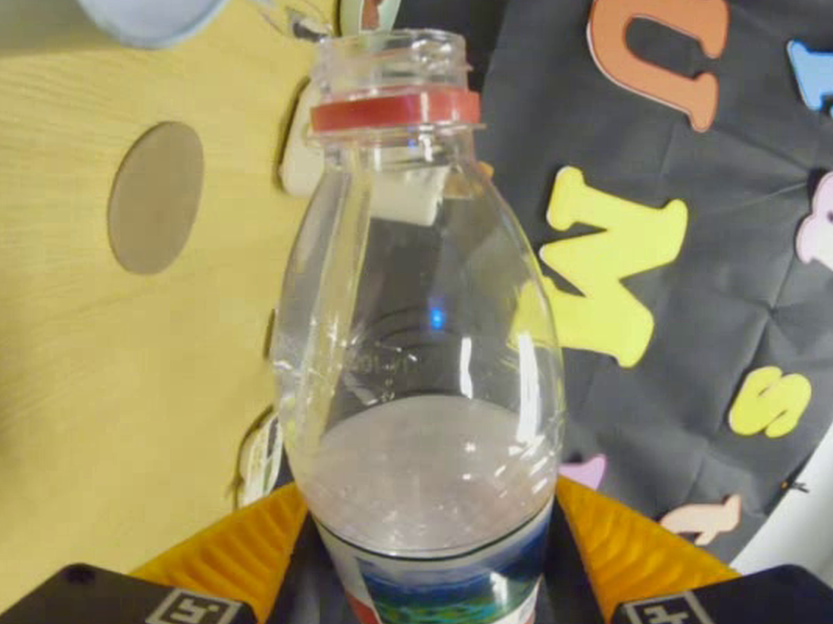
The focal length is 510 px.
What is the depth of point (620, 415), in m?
0.959
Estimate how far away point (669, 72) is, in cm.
82.2
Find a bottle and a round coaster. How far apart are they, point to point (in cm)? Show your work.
Bottle: at (415, 340), depth ~ 8.6 cm
Round coaster: at (159, 180), depth ~ 31.1 cm
Offset in the image plane ~ 20.7 cm
Depth offset = 31.1 - 8.6 = 22.5 cm
Distance = sqrt(offset in the image plane**2 + depth offset**2) = sqrt(20.7**2 + 22.5**2) = 30.6 cm
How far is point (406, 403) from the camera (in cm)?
8.8
